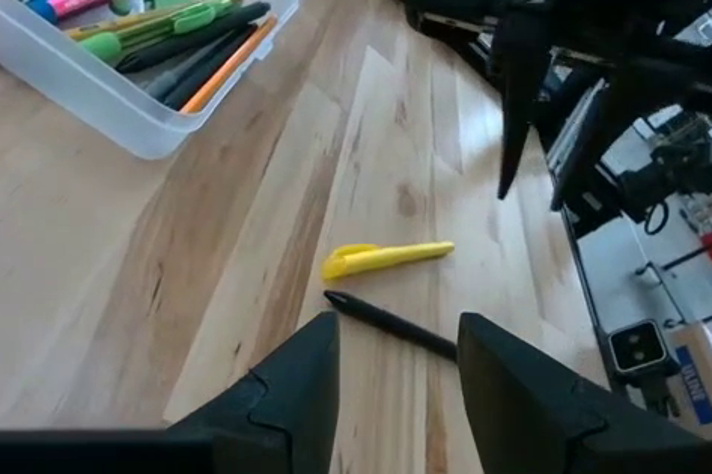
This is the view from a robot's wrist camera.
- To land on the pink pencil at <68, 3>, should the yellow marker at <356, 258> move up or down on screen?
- Up
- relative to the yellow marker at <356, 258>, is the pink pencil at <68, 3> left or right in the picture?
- Left
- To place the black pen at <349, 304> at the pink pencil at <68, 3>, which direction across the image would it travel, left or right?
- Left
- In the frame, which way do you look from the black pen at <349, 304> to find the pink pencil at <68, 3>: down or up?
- Up
